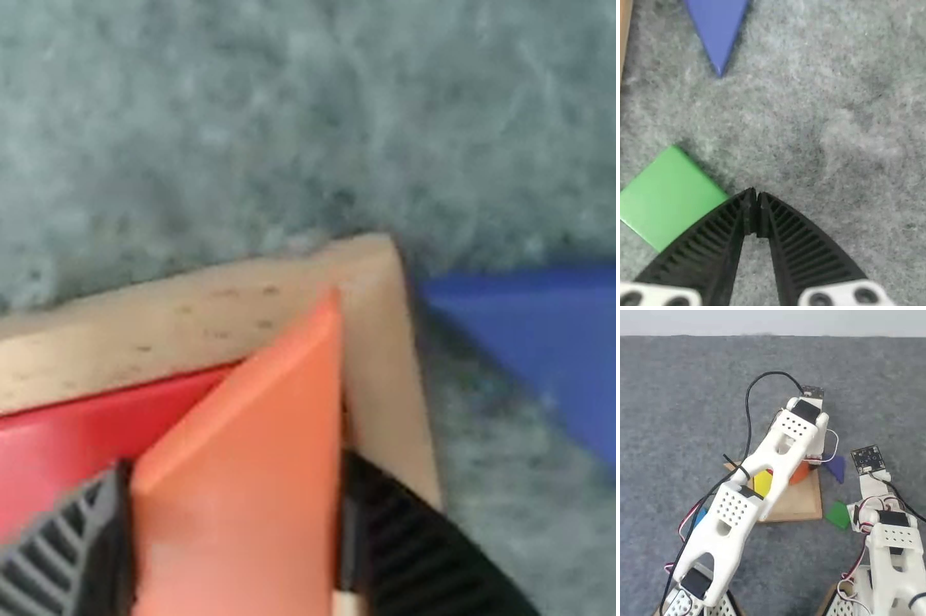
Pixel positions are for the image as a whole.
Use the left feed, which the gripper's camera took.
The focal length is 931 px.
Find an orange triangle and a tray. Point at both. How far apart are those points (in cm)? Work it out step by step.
Orange triangle: pixel (239, 588), depth ≈ 12.0 cm
Tray: pixel (3, 370), depth ≈ 11.1 cm
Gap across the image ≈ 4.0 cm
Depth gap = 12.0 - 11.1 = 0.9 cm
Straight-line distance = sqrt(gap across the image^2 + depth gap^2) = sqrt(4.0^2 + 0.9^2) = 4.1 cm
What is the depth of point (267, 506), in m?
0.112
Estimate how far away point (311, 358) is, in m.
0.102
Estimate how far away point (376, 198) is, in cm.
10.1
